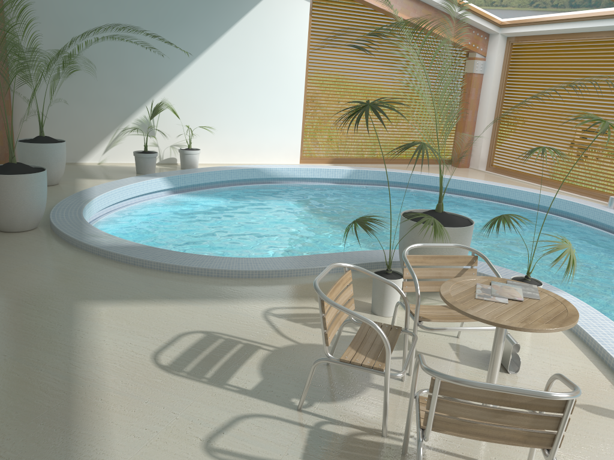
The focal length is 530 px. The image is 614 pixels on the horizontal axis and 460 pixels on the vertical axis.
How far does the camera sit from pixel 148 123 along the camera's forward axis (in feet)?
33.0

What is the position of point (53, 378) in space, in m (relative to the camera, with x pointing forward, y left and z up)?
(3.09, 1.47, -0.87)

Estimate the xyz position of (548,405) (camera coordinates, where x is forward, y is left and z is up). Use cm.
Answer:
(204, -93, -67)

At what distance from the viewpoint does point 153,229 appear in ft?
23.0

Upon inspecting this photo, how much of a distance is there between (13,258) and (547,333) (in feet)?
15.4

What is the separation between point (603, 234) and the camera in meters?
8.45

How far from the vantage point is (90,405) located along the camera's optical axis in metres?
2.87

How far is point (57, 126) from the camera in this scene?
9.48 metres

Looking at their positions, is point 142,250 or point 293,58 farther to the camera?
point 293,58

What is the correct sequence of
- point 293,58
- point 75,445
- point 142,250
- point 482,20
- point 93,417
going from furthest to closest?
point 482,20 → point 293,58 → point 142,250 → point 93,417 → point 75,445

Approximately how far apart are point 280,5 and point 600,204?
22.7 feet

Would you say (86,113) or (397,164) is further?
(397,164)

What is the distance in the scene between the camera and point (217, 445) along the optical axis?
2.64m

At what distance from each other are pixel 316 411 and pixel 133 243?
3089 millimetres

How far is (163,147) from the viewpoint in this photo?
10.3 metres

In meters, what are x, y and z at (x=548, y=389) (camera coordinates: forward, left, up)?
(2.40, -1.09, -0.72)

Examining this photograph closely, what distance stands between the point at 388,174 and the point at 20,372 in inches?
347

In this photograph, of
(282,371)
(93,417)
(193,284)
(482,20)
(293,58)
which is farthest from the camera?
(482,20)

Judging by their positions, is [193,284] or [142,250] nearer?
[193,284]

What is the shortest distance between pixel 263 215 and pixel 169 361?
16.0 ft

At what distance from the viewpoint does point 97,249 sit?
514cm

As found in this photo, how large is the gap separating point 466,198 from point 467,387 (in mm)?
8899

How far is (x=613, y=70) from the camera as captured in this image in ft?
32.3
